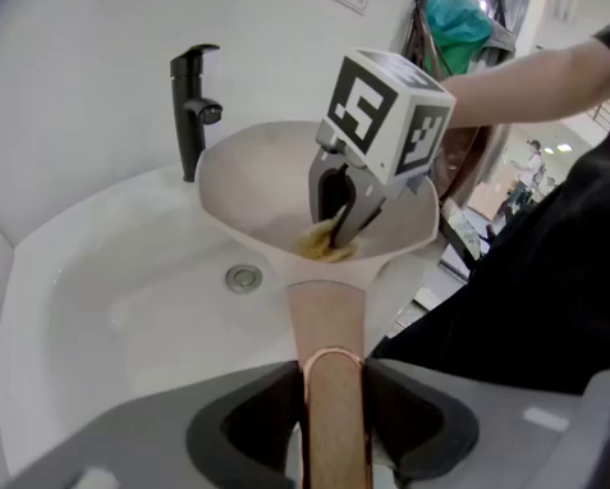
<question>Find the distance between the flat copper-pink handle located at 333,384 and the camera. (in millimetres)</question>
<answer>77 mm</answer>
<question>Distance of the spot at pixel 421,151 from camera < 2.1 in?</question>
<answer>no</answer>
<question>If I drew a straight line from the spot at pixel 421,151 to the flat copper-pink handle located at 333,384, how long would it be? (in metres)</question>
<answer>0.162 m</answer>
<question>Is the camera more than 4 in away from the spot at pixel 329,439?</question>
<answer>no</answer>
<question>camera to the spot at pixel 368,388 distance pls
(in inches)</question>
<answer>2.9 in</answer>
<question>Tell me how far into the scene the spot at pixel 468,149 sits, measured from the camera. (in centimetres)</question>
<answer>37.1 cm</answer>
